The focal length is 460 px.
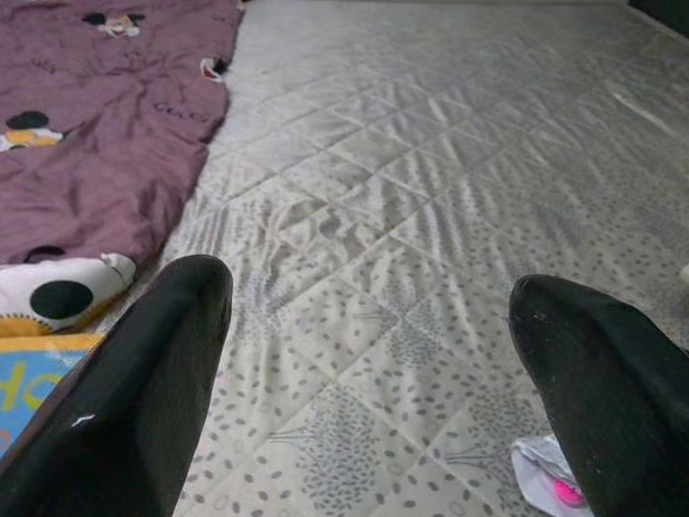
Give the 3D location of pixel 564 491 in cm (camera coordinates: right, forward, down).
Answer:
(16.3, 33.9, 17.3)

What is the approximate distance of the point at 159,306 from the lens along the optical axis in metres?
0.073

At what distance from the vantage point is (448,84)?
34.86 inches

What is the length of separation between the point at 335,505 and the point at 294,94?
2.266ft

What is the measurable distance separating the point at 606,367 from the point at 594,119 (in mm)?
890

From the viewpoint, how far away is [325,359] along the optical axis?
432 millimetres

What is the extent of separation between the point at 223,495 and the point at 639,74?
111.0cm

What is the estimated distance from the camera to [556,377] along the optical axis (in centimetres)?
8.3

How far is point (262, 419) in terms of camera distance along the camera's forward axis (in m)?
0.388

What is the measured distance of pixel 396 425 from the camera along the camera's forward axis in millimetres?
387

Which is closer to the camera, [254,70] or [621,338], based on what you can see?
[621,338]

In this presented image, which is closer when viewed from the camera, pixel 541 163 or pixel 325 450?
pixel 325 450

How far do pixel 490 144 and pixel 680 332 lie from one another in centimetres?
38.4

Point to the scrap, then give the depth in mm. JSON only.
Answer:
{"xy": [551, 485], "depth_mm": 342}

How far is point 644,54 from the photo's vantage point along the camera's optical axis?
1.047 meters

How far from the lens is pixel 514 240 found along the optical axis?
22.14 inches

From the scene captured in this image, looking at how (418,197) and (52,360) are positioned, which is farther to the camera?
(418,197)

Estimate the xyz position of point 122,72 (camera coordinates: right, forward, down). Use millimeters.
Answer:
(-406, 832, -341)
